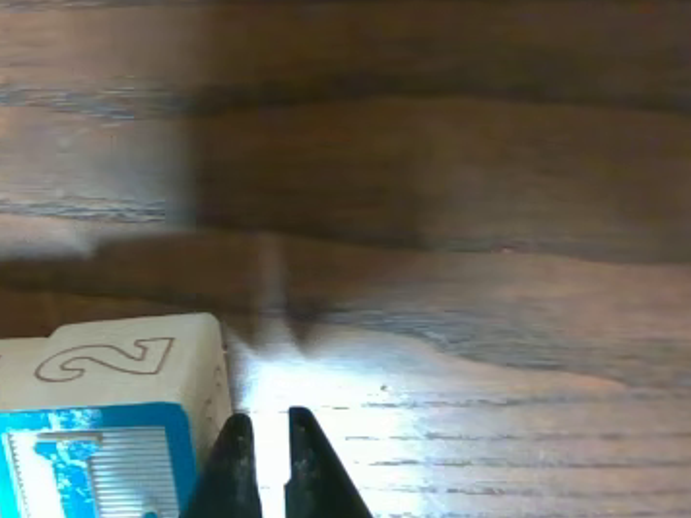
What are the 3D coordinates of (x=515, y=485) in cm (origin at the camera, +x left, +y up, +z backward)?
(-3.0, -4.1, -12.2)

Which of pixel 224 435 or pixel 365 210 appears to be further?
pixel 365 210

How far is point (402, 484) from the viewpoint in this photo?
4.77 inches

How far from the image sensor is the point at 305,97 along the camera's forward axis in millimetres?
99

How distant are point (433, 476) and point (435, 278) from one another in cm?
3.9

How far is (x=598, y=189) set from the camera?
106 millimetres

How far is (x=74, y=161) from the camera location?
0.326ft

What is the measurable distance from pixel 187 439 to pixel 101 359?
0.021 m

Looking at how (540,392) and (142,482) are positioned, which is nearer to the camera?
(142,482)

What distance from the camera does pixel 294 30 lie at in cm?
9.6

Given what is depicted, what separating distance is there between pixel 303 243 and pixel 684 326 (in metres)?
0.065

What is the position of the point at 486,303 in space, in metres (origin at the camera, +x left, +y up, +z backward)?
(-0.023, -0.007, -0.111)

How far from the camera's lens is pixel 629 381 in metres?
0.117

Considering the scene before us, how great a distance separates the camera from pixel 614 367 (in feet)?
0.381

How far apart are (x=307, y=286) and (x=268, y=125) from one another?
0.028 metres

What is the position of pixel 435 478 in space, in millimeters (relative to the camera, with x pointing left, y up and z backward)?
(-16, -40, -121)

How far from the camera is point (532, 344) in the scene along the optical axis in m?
0.114

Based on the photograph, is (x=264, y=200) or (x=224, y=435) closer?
(x=224, y=435)

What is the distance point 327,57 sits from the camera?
0.097m

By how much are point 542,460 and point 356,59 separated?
7.9 centimetres
